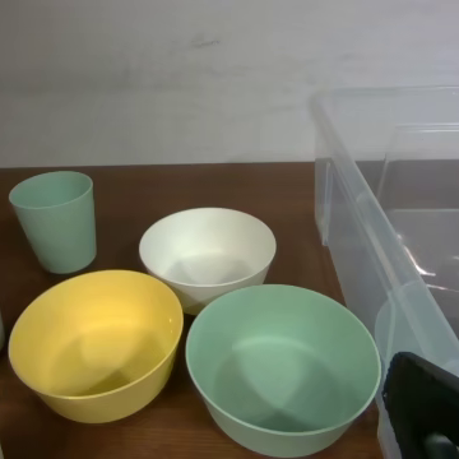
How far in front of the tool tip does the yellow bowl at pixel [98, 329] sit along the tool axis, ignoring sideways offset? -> 17.9 centimetres in the pointing direction.
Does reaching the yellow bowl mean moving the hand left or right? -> Left, that's it.
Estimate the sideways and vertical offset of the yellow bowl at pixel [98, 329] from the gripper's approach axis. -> The gripper should go 7.2 centimetres to the left and 13.4 centimetres down.
